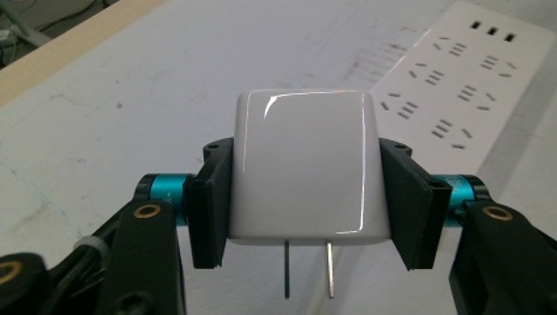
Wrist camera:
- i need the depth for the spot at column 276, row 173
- 9.2 cm.
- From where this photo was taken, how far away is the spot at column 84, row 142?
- 23.5 cm.
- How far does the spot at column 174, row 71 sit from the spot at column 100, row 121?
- 8.0 cm.
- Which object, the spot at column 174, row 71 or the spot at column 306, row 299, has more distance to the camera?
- The spot at column 174, row 71.
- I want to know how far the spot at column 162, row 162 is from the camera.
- 22.1 cm.
